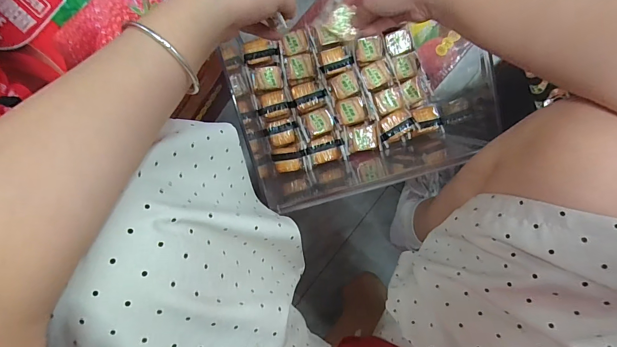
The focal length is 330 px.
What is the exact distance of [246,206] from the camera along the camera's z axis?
349 millimetres

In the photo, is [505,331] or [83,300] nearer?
[83,300]

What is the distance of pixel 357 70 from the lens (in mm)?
534

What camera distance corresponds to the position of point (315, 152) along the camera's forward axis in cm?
53.0

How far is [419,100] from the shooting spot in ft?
1.77

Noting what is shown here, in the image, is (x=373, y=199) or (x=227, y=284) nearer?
(x=227, y=284)

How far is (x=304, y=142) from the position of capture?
0.53 meters

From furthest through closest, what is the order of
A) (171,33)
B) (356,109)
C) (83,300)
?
(356,109) > (171,33) > (83,300)

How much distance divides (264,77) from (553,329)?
478 millimetres

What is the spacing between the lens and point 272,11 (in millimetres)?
289

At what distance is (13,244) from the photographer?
0.484 feet

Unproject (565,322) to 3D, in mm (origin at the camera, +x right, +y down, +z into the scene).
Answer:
(180, 104, 227)

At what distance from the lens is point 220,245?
26.1 cm

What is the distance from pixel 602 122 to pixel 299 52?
41.6 centimetres

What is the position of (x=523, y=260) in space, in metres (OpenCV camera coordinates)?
(0.157, 0.063, 0.237)

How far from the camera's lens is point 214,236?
25.8 cm

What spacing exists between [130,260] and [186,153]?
0.10 m

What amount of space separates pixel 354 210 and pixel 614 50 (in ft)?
1.72

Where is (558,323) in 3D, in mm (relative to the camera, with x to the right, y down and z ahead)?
(176, 105, 229)

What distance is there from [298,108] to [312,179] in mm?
120

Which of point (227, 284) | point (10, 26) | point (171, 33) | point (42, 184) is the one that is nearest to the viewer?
point (42, 184)

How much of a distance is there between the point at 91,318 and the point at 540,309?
0.992 feet

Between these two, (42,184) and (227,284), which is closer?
(42,184)
